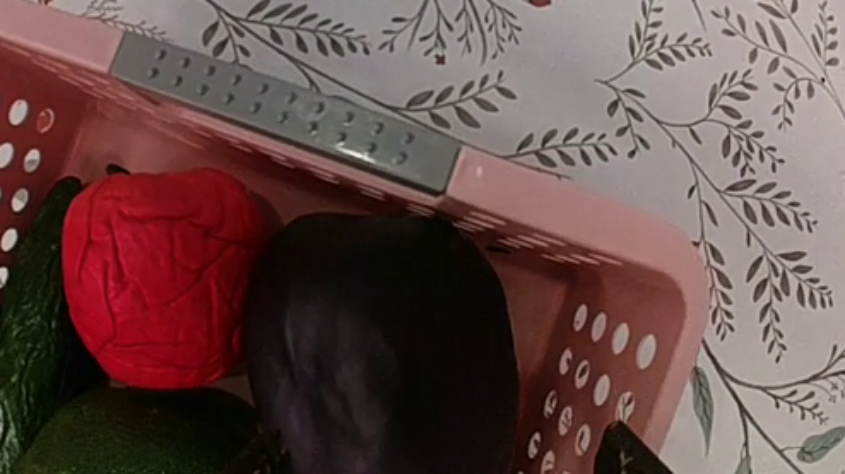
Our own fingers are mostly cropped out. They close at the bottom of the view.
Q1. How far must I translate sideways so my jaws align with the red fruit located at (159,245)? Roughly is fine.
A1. To line the gripper up with the red fruit located at (159,245), it needs to move 68 mm to the left.

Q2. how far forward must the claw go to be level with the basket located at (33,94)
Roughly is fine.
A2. The fingertips would draw even with the basket after a forward move of 81 mm.

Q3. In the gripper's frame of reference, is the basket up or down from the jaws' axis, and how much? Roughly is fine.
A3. Looking through the wrist camera, the vertical separation between the gripper's forward line and the basket is 40 mm up.

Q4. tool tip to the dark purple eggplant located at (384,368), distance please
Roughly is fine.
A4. The dark purple eggplant located at (384,368) sits 33 mm from the gripper's fingertips.

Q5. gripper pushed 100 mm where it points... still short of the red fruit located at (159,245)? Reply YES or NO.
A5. NO

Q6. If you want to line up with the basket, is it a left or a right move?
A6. The side of the gripper that the basket is on is the left.

